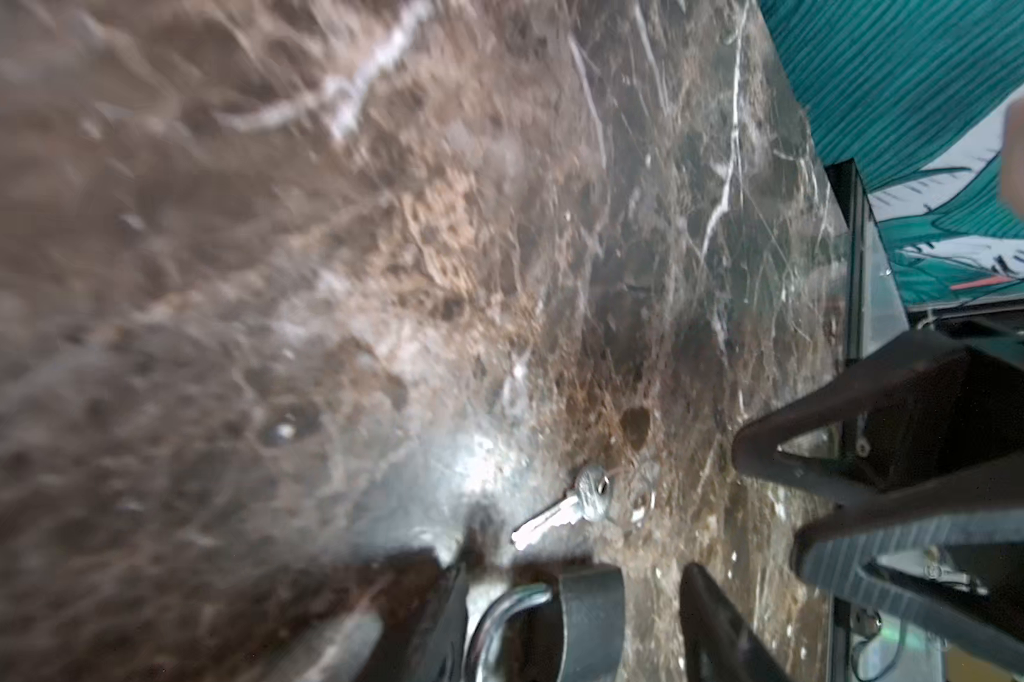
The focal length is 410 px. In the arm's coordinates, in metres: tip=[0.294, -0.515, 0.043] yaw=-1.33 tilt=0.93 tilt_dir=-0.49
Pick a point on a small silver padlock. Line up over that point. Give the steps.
Small silver padlock: pixel (580, 631)
Going straight down, the gripper lands at: (512, 566)
Gap right in the picture ≈ 0.015 m
Gap up in the picture ≈ -0.016 m
Picture right, in the arm's axes = (cos(yaw), sin(yaw)) = (cos(-1.33), sin(-1.33)) = (0.238, -0.971)
Picture up, in the arm's axes = (-sin(yaw), cos(yaw)) = (0.971, 0.238)
Move = gap right * picture right + gap up * picture up = 0.015 * (0.238, -0.971) + (-0.016) * (0.971, 0.238) = (-0.012, -0.018) m
New position = tip + move = (0.294, -0.515) + (-0.012, -0.018) = (0.282, -0.533) m
Distance to move = sqrt((-0.012)^2 + (-0.018)^2) = 0.022 m
Lined up already (within 0.02 m)? 0.022 >= 0.02, so no
